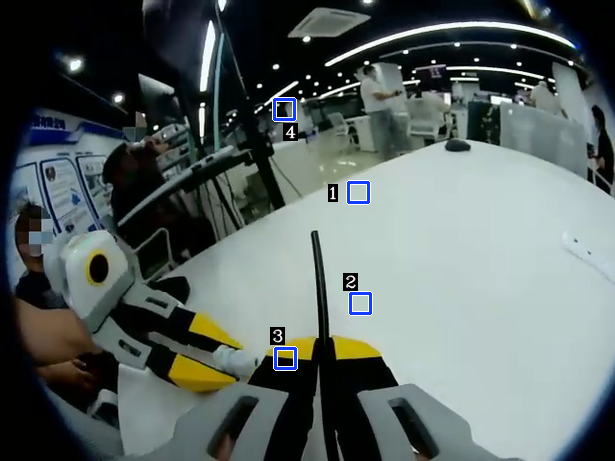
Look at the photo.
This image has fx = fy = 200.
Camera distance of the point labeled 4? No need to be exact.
Depth: 465 cm.
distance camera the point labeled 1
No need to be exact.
About 38 cm.
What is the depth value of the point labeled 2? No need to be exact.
Around 17 cm.
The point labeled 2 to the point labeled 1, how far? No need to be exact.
The distance is about 26 cm.
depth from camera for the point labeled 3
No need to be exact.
Approximately 7 cm.
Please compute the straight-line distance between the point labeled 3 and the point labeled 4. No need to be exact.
Roughly 581 cm in a straight line.
